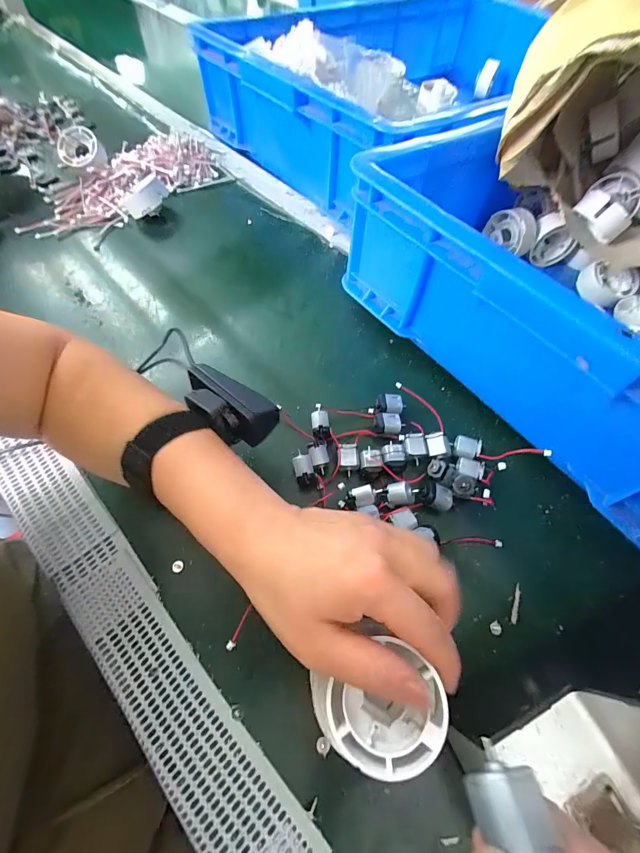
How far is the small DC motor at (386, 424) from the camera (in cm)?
32.6
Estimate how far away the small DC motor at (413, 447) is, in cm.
31.6
